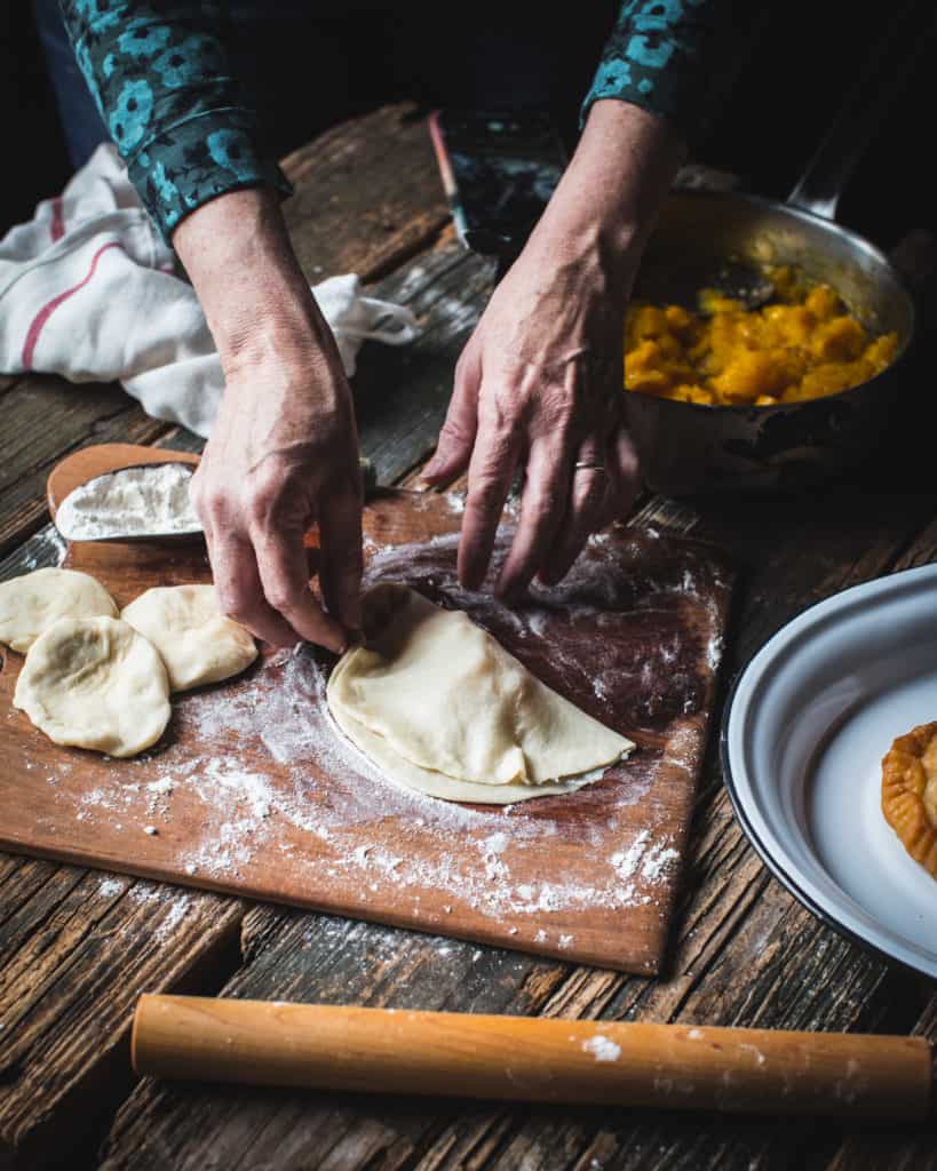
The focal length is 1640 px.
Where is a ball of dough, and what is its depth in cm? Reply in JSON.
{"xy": [95, 686], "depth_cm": 93.9}
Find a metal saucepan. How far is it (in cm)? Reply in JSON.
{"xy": [819, 255], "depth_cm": 115.0}
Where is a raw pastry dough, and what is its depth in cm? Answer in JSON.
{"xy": [460, 710], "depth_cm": 93.5}
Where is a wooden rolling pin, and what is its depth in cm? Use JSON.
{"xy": [531, 1056], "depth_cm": 76.1}
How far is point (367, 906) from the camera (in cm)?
84.1
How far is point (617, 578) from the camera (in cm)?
102.5
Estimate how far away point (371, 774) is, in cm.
91.2
